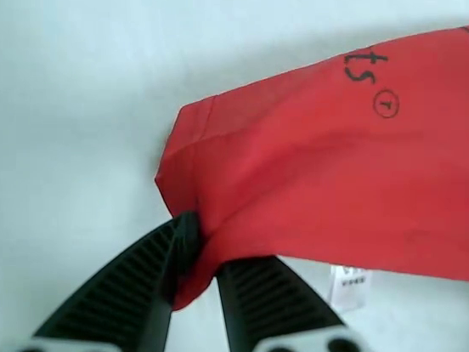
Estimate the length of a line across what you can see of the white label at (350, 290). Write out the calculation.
Actual size ≈ 2.1 cm
Edges: (330, 288), (367, 293)
Apparent size = √((367 - 330)² + (293 - 288)²) = 37 px
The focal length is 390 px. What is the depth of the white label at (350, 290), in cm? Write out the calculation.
Distance from the camera = focal length · actual size / apparent size = 390 · 2.1 / 37 = 22.1 cm
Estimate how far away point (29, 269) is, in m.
0.232
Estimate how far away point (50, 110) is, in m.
0.208
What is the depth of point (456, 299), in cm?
21.5
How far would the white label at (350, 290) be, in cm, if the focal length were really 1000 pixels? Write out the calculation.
Distance from the camera = focal length · actual size / apparent size = 1000 · 2.1 / 37 = 56.8 cm
